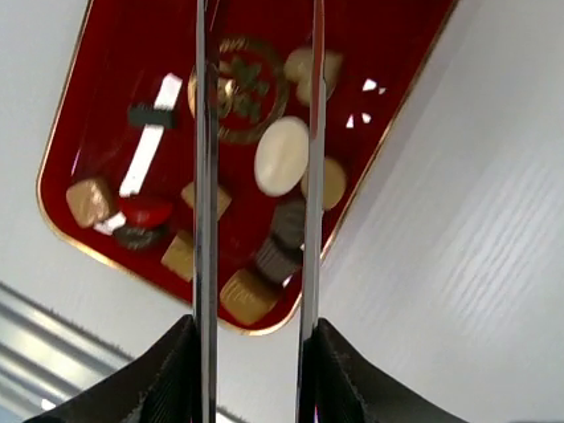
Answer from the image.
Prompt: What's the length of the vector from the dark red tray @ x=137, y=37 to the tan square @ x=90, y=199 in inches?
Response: They're about 3.7 inches apart.

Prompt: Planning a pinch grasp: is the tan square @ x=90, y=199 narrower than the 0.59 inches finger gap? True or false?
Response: false

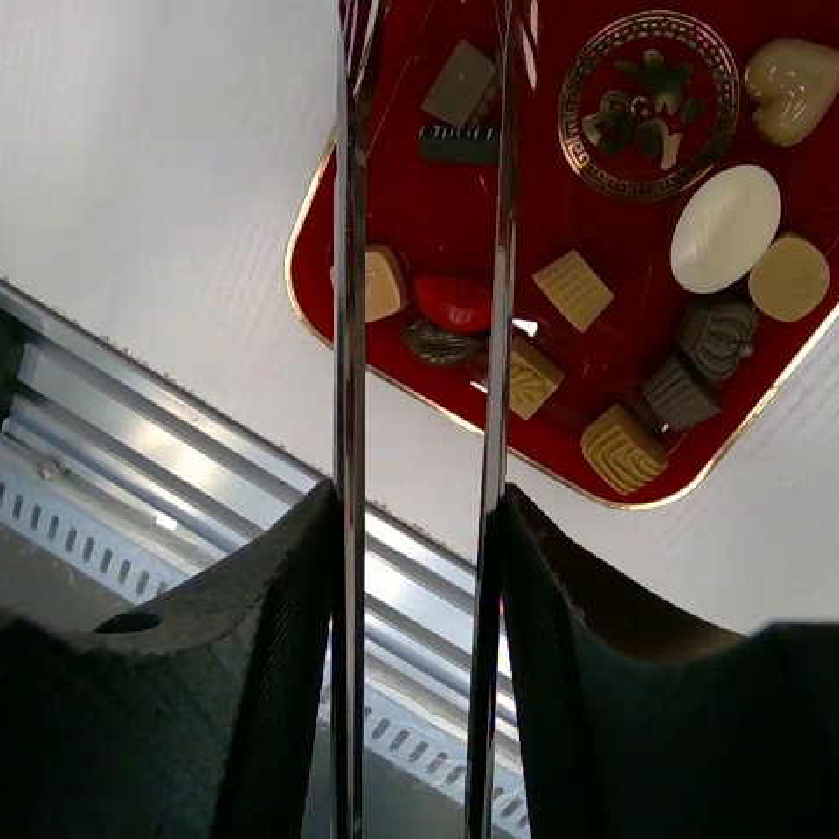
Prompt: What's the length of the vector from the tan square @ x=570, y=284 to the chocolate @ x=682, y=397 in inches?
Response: They're about 2.1 inches apart.

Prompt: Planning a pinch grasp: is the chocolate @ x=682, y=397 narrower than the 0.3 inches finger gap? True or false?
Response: false

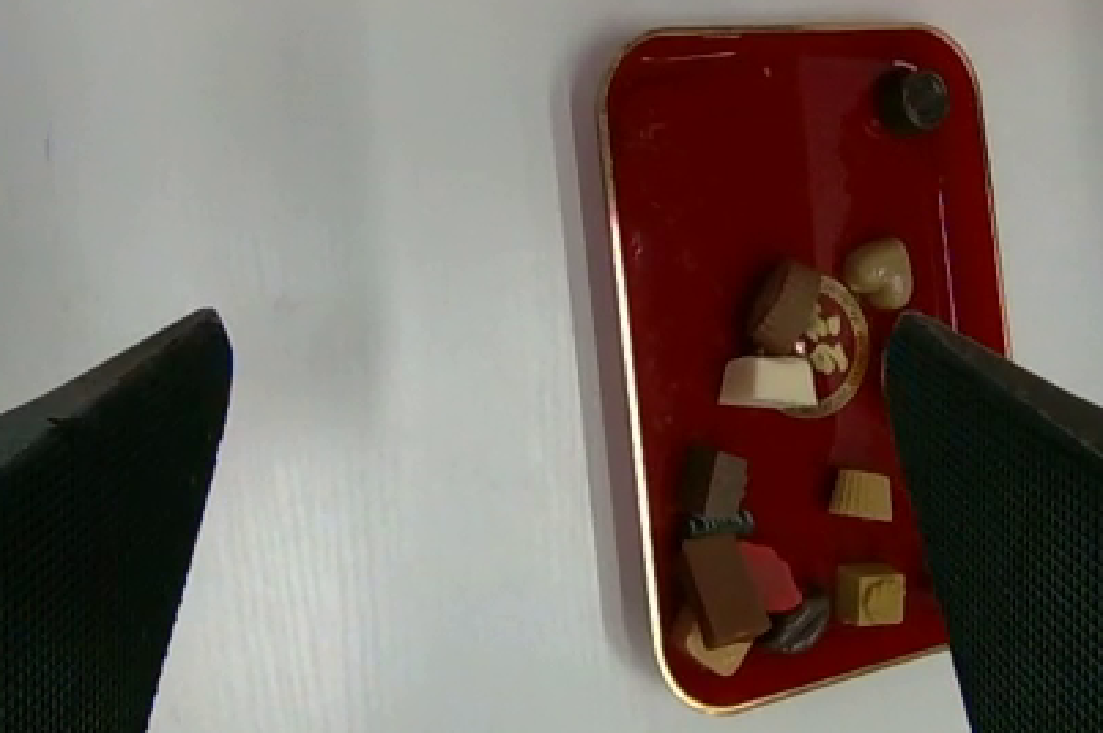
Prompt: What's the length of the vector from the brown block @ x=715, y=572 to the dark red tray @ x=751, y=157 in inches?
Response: They're about 5.9 inches apart.

